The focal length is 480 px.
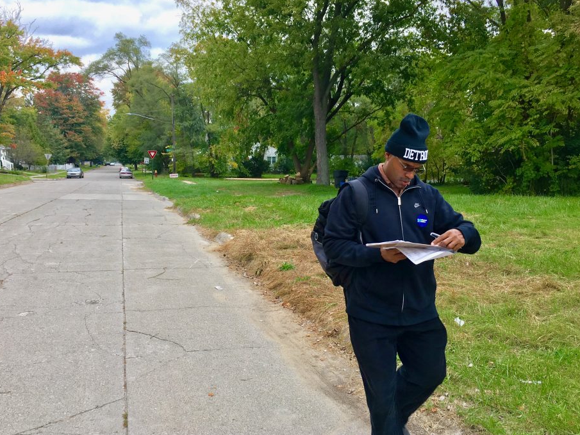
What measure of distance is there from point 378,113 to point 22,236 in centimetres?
2662

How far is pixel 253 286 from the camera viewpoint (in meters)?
7.31

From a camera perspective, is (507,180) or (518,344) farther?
(507,180)

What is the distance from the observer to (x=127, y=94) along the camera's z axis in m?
70.8

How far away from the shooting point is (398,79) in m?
28.0

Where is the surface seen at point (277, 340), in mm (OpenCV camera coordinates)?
(-137, 1296, 5029)

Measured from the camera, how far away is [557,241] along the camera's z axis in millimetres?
8021

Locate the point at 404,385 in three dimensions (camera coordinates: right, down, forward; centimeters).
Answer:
(66, 97, 276)

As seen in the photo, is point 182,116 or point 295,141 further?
point 182,116

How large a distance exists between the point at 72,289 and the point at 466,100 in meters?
19.8

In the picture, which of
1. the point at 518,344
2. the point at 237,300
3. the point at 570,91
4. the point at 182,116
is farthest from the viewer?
the point at 182,116

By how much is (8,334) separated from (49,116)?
8239cm

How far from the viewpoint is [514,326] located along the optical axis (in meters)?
4.61

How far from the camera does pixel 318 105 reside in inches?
1037

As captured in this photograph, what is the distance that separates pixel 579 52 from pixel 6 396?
2070 centimetres

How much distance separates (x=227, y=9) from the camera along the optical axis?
1146 inches

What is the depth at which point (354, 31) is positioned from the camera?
2449 centimetres

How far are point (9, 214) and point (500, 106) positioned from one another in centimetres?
1837

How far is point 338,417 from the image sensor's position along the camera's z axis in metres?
3.46

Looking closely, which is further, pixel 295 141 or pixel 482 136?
pixel 295 141

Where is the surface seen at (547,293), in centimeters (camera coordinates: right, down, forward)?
(292, 86, 548)

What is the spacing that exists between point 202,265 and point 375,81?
20.7 meters

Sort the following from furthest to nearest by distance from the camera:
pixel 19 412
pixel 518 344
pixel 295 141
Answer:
1. pixel 295 141
2. pixel 518 344
3. pixel 19 412
